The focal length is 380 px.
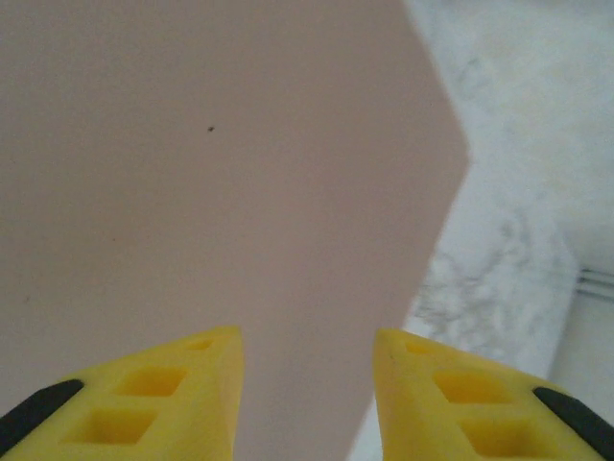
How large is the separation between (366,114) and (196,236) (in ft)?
0.349

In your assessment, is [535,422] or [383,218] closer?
[535,422]

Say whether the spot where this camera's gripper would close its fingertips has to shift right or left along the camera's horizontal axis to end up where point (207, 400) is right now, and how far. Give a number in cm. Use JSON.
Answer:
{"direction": "left", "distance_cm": 1.8}

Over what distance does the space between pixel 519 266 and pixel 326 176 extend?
29.1cm

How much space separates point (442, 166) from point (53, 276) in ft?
0.722

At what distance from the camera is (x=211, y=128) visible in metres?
0.138

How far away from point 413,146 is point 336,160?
0.210 ft

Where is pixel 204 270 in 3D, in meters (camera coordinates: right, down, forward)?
(-0.039, 0.016, 0.145)

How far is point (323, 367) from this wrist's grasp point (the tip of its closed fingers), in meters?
0.116

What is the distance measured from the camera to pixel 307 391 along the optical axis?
196 millimetres

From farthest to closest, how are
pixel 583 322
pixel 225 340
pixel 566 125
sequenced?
1. pixel 583 322
2. pixel 566 125
3. pixel 225 340

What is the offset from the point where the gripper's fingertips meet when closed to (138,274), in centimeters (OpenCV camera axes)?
(-5.8, -1.4, 3.3)

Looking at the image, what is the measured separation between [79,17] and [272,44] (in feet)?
0.222

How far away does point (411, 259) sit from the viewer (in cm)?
24.0

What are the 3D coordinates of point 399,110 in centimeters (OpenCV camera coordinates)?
(5.2, -6.5, 20.6)

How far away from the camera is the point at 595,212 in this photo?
37.8 cm

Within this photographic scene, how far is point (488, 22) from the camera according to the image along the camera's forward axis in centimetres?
21.9

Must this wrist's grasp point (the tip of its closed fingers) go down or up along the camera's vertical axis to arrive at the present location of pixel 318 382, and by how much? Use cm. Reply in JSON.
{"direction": "down", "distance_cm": 5.3}

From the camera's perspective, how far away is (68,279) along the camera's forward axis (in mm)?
115

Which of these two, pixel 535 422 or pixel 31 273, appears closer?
pixel 535 422

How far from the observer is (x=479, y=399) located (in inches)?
2.72

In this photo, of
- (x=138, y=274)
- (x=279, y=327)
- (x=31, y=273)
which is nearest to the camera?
(x=31, y=273)

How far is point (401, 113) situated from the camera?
20.8cm

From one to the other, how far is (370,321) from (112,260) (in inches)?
5.90

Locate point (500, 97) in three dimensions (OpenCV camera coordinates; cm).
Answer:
(14.3, -9.7, 27.4)

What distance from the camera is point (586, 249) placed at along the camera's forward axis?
0.473 meters

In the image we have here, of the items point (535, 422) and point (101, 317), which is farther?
point (101, 317)
